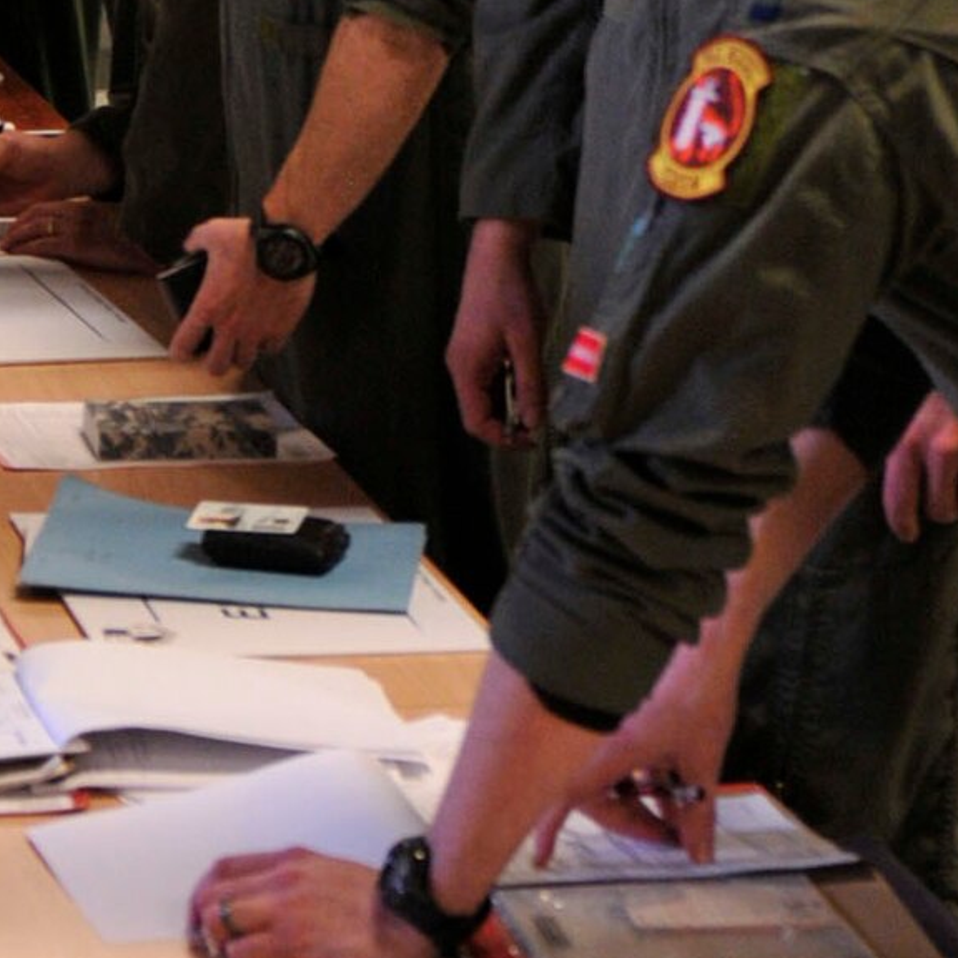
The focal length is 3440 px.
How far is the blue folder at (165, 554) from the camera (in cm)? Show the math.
Opposite edges: (35, 534), (421, 554)
True span: about 26.1 cm
Span in pixels = sqrt((421 - 35)^2 + (554 - 534)^2) = 387 px
Distance = focal length * true span / span in pixels = 3440 * 26.1 / 387 = 232.0 cm
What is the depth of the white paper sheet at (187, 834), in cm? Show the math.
Opposite edges: (67, 893), (410, 802)
True span: about 19.9 cm
Span in pixels = sqrt((410 - 67)^2 + (893 - 802)^2) = 355 px
Distance = focal length * true span / span in pixels = 3440 * 19.9 / 355 = 192.8 cm
